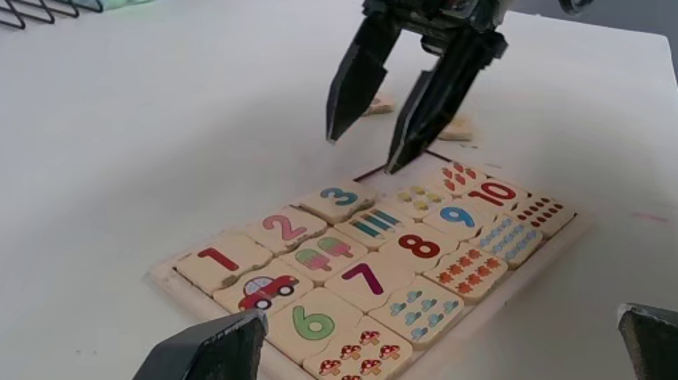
Let me know whether the tile located at column 230, row 254 exceeds 7 centimetres in width. True or false?

false

